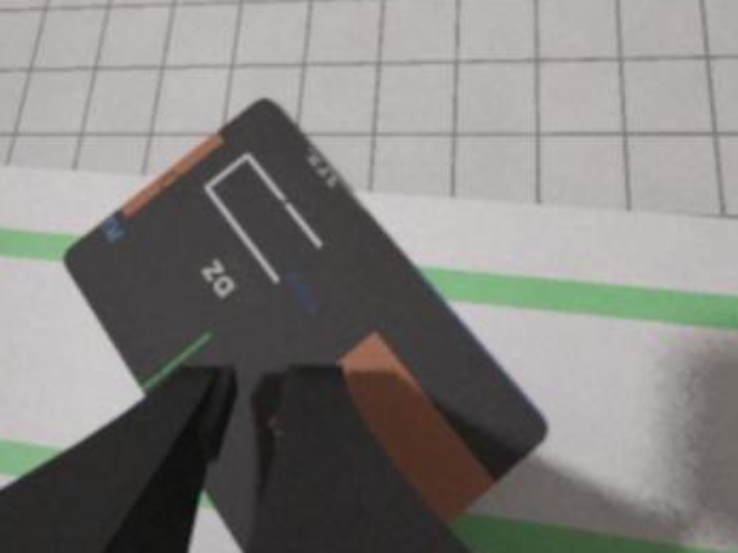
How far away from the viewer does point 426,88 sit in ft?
0.395

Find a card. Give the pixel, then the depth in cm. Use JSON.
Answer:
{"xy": [296, 290], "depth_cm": 11.5}

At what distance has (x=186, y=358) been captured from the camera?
0.116 metres

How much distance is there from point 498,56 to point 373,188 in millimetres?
38

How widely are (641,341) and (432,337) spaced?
36 millimetres

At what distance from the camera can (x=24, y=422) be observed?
4.72 inches

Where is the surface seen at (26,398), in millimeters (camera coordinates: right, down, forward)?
(-66, 23, 121)

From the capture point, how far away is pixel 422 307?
0.362 feet

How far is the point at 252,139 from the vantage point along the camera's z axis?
0.123m

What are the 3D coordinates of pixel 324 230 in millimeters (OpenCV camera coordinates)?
(-8, -9, 116)

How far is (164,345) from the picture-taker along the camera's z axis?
117mm

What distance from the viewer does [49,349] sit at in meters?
0.122

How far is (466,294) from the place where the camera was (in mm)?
110
